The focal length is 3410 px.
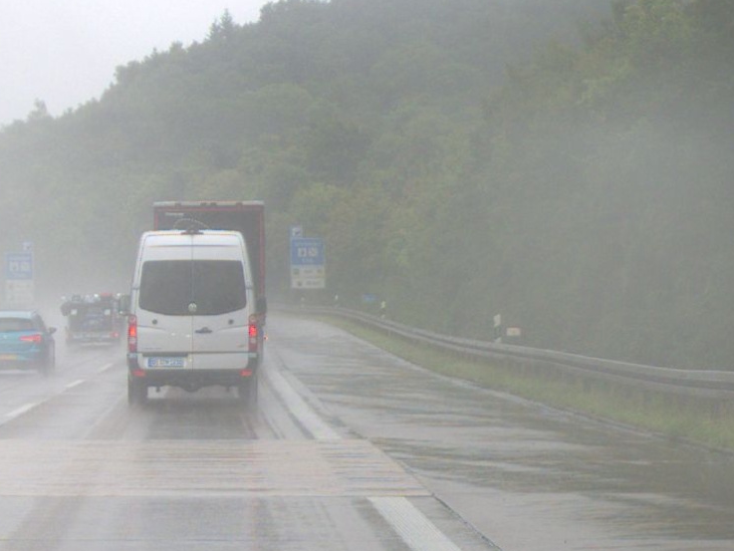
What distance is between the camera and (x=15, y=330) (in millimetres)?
72656

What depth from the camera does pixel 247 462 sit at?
4978 cm

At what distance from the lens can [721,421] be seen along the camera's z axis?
36559 mm

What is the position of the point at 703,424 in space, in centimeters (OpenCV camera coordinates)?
(366, 162, 3729)

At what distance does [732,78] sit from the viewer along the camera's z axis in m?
60.0

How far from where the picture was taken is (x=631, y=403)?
147 feet

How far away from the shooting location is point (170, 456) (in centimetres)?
4982

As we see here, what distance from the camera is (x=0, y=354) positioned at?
2855 inches

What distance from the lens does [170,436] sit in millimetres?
49889

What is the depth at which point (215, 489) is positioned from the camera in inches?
1960
